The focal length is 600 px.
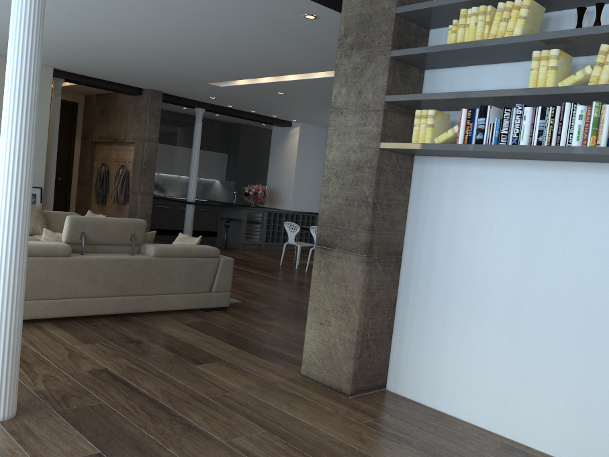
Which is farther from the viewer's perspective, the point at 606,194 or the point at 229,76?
the point at 229,76

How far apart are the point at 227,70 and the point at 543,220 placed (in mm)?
5952

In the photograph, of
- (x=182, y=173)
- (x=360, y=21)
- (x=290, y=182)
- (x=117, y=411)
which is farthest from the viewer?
(x=182, y=173)

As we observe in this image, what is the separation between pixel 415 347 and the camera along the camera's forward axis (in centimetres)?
424

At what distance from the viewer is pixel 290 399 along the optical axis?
3.99 meters

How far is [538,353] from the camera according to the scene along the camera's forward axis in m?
3.59

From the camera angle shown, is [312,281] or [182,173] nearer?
[312,281]

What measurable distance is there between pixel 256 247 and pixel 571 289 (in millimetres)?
10452

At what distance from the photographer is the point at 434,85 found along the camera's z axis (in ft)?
13.9

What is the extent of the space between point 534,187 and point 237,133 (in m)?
12.6

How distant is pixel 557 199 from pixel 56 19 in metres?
5.72

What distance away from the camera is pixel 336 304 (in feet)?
14.0

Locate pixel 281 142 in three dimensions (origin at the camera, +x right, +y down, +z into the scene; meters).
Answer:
(-0.55, -2.07, 14.33)

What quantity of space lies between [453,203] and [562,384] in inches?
52.2

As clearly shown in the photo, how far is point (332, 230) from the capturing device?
4331mm

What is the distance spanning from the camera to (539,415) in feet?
11.7

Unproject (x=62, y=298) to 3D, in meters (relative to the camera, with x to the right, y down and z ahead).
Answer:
(-2.14, 0.62, 5.30)

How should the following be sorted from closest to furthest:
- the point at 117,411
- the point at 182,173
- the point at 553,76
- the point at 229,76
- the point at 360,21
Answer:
the point at 553,76
the point at 117,411
the point at 360,21
the point at 229,76
the point at 182,173

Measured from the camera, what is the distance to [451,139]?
377cm

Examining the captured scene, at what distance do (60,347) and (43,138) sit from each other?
21.1 feet

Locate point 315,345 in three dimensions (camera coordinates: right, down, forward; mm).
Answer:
(80, 865, 4411)

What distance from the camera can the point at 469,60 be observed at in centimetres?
386

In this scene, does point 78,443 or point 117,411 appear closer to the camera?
point 78,443
